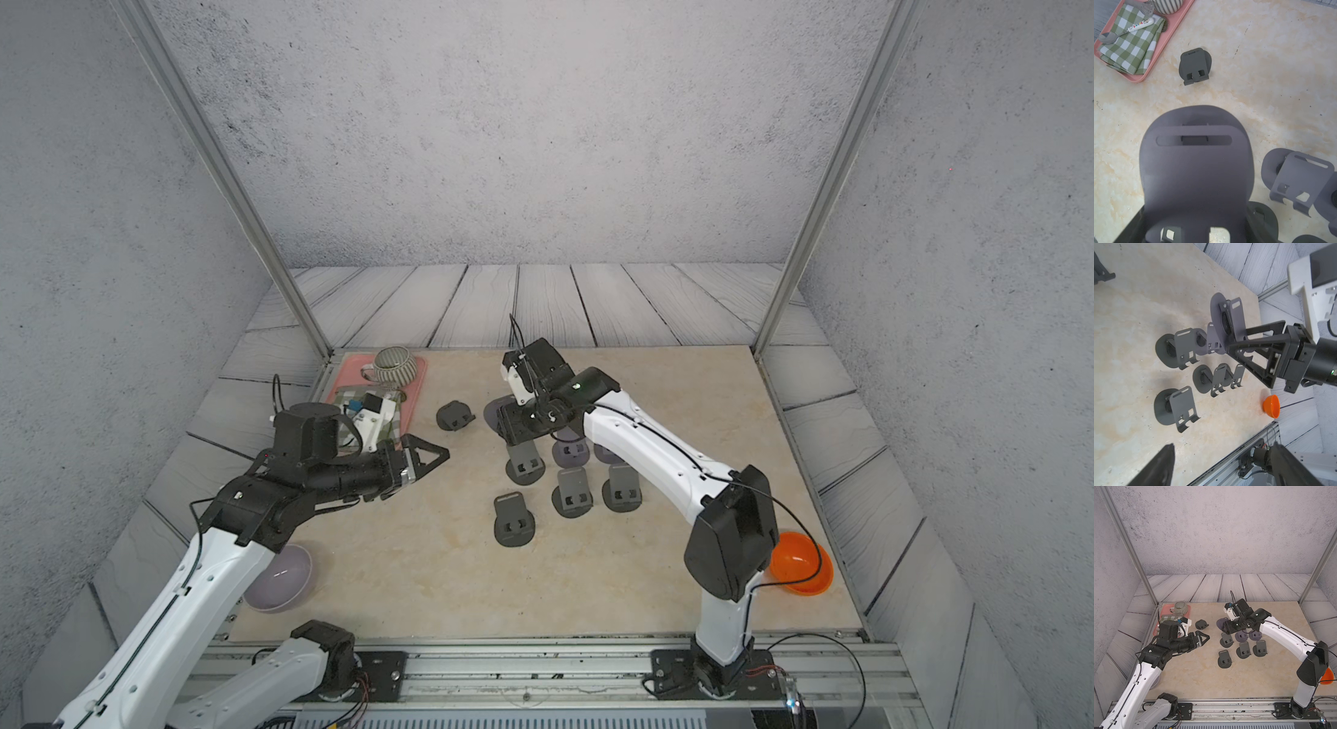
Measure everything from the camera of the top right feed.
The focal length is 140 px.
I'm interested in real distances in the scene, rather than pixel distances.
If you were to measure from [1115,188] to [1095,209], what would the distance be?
0.077 m

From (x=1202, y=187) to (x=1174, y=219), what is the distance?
0.078 ft

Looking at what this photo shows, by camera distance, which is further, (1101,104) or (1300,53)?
(1101,104)

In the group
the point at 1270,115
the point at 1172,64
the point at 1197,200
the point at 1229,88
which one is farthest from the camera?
the point at 1172,64

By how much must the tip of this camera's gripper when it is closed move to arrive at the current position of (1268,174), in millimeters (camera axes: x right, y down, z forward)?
(116, 42, 189)

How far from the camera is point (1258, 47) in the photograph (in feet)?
1.097

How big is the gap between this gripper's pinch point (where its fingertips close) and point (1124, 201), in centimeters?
32.3

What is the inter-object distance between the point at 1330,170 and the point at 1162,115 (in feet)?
0.756

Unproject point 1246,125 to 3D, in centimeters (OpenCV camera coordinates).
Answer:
(6.4, 0.8, 30.3)

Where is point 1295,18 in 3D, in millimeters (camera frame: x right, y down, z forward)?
(169, -209, 338)

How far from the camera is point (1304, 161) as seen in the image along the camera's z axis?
0.213 meters

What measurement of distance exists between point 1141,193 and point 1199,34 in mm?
398

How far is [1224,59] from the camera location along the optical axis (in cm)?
33.9

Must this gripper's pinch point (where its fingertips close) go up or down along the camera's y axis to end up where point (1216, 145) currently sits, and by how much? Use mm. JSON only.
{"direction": "up", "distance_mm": 44}

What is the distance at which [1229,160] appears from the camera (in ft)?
0.240

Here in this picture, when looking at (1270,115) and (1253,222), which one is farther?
(1270,115)

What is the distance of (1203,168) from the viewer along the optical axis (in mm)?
72

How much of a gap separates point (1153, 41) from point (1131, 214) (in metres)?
0.416

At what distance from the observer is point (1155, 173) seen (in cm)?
7.0

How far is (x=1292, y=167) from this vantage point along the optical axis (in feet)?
0.712

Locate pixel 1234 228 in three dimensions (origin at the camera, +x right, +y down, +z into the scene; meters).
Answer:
(0.010, 0.055, 0.074)

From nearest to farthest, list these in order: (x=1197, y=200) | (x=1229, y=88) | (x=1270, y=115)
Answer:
(x=1197, y=200), (x=1270, y=115), (x=1229, y=88)

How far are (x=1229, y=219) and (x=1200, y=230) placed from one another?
0.056 feet

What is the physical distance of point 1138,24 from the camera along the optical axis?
35.3 centimetres

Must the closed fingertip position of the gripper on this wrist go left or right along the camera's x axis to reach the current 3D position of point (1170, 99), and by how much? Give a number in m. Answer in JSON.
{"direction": "left", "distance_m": 0.102}

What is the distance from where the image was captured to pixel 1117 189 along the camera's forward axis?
1.003ft

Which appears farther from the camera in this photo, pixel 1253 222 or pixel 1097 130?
pixel 1097 130
